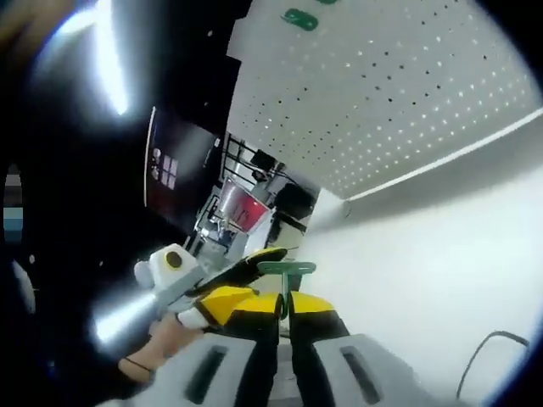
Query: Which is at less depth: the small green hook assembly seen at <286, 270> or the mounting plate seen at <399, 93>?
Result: the small green hook assembly
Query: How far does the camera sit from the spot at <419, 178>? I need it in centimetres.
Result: approximately 26 cm
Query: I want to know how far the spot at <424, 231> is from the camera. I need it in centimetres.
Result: approximately 21 cm
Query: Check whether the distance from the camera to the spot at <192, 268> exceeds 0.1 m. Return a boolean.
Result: true
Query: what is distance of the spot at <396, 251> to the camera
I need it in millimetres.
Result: approximately 251 mm
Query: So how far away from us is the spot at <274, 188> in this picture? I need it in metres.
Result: approximately 3.00 m
